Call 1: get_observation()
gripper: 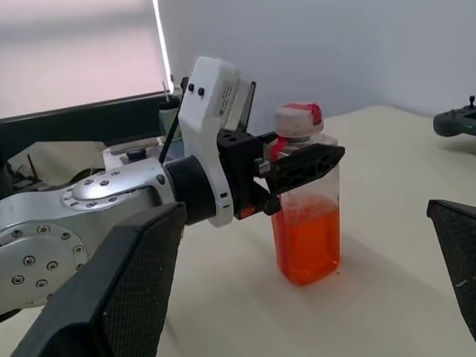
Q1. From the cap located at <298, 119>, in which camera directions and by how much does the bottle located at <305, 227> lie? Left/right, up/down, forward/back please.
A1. Right by 1.0 cm, then down by 8.4 cm, then forward by 4.0 cm.

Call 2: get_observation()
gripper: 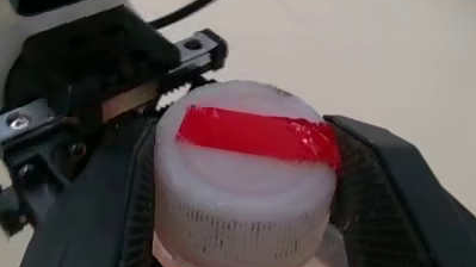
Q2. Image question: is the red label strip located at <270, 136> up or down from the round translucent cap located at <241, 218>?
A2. Up.

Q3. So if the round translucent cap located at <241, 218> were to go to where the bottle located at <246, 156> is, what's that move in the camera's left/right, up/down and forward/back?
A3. Right by 0.2 cm, then up by 0.9 cm, then forward by 0.8 cm.

